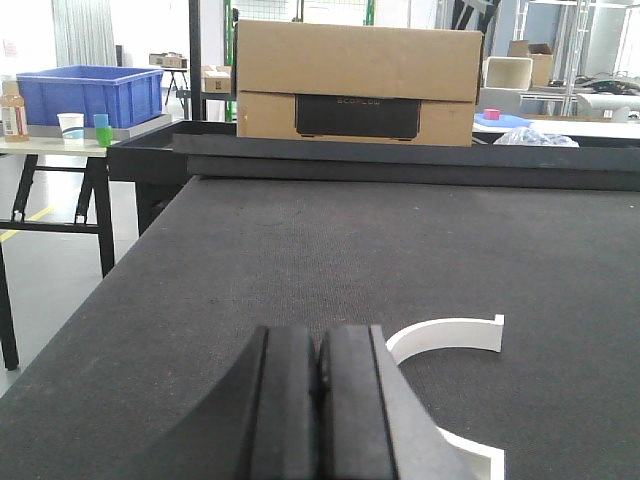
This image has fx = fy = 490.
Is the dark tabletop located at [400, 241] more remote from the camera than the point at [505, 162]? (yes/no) no
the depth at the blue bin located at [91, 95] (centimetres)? Around 140.7 centimetres.
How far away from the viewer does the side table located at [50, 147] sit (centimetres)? Maybe 130.5 centimetres.
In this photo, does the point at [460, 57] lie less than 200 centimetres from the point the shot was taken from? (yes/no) yes
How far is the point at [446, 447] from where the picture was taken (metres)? The depth is 0.074 metres.
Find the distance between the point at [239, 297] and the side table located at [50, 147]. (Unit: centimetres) I'd say 104.4 centimetres.
